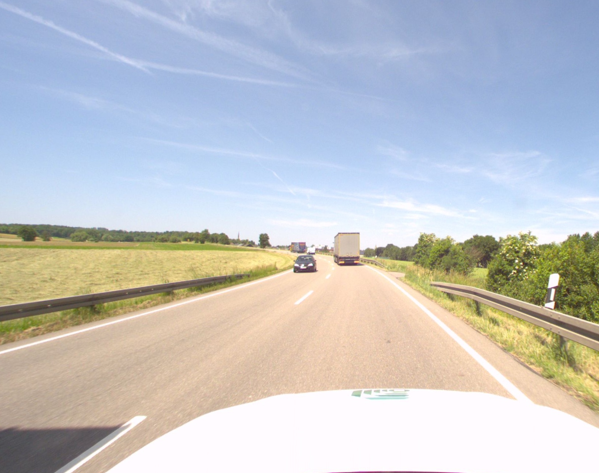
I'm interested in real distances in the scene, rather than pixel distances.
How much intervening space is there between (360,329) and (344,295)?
5855 mm

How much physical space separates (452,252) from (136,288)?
2300 cm

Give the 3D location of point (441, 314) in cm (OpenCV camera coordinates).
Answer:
(351, 189, 830)

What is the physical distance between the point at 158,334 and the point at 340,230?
35.0m

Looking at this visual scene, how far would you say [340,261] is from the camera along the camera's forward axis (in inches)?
1659

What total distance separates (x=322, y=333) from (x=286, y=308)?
12.3ft

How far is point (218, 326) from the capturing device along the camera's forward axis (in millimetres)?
8497

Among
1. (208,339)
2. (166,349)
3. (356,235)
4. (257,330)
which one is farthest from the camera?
(356,235)

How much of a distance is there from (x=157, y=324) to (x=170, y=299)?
477 centimetres

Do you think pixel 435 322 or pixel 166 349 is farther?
pixel 435 322

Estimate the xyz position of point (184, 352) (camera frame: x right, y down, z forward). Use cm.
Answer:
(-176, 185, 623)

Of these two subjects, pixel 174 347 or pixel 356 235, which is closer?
pixel 174 347

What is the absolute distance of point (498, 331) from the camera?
5832mm

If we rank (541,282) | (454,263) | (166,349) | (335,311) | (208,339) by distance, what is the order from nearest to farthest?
(166,349) < (208,339) < (335,311) < (541,282) < (454,263)

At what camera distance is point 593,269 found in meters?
9.92

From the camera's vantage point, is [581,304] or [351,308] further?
[581,304]

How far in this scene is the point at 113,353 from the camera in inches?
254

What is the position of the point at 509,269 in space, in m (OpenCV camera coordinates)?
(10.68, 1.64, 16.51)

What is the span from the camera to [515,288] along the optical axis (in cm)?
1541

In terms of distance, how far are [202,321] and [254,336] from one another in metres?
2.34

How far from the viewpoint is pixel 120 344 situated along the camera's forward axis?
7.26m

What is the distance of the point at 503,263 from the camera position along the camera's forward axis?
1689cm

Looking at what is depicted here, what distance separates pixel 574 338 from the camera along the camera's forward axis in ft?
12.8
